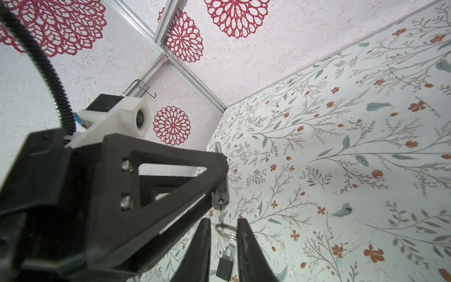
Input: Forward distance along the gripper's pointing direction, fingertips to the small black padlock? Use meters.
Output: 0.103 m
Input: to point at the small black padlock how must the gripper move in left right and up down
Use meters.
Output: 0.006 m to the right / 0.246 m down
